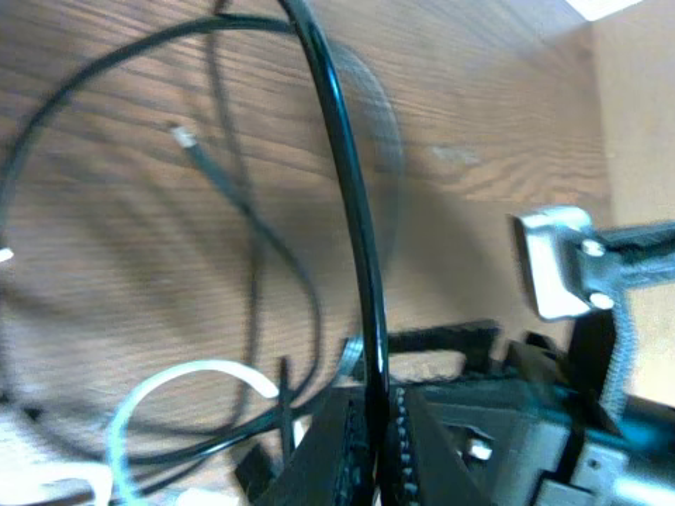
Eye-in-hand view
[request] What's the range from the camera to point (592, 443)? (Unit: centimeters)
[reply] 13.2 centimeters
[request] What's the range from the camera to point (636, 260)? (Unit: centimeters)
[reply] 15.9 centimeters
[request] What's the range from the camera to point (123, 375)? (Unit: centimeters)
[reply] 23.9 centimeters
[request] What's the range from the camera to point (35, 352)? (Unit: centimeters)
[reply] 21.7 centimeters
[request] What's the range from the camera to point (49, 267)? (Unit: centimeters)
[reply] 22.4 centimeters
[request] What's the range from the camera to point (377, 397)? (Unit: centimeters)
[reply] 8.9 centimeters
